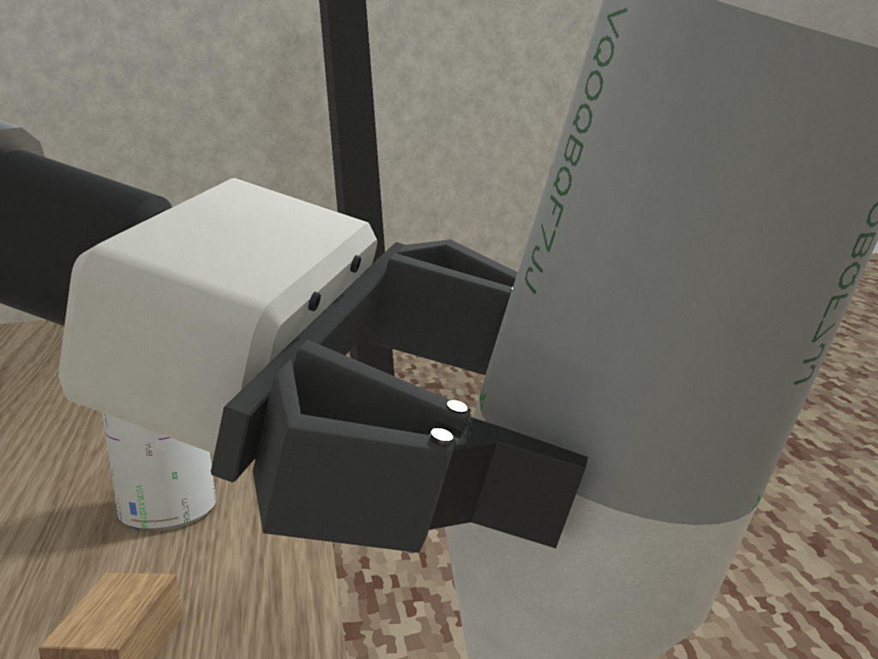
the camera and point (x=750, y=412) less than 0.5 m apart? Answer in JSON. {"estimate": true}
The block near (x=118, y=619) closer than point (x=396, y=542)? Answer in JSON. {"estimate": false}
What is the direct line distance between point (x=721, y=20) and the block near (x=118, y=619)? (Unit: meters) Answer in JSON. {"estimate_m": 0.625}
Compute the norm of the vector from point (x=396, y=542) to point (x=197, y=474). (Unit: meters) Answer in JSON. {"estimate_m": 0.730}
